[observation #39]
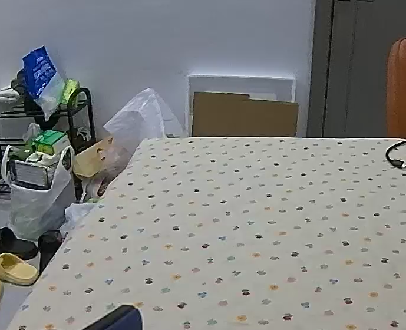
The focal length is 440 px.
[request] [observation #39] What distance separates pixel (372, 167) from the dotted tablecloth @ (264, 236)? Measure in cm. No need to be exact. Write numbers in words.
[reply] twenty-four centimetres
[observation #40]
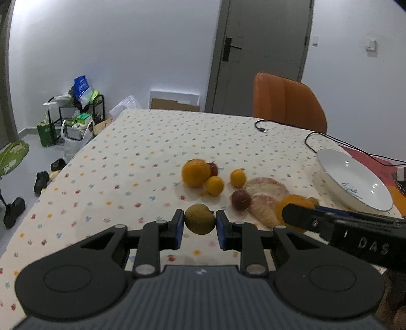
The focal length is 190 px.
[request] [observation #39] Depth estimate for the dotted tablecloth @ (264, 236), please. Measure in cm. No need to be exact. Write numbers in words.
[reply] forty-five centimetres
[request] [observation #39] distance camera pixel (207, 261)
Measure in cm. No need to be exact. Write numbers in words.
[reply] forty-one centimetres
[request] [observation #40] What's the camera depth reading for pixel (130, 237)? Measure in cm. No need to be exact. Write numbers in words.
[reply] nine centimetres
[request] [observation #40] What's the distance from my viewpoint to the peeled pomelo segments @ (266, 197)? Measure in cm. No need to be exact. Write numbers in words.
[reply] twenty-three centimetres
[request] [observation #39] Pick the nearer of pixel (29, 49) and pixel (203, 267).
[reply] pixel (203, 267)
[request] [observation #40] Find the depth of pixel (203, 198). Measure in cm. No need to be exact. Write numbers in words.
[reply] twenty-four centimetres
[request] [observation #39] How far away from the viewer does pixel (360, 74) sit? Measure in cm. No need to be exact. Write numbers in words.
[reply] one hundred seventy-six centimetres
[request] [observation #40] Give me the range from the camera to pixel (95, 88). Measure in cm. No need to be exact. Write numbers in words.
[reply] one hundred fifty-two centimetres
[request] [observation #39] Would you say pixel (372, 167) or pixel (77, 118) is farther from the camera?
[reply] pixel (77, 118)
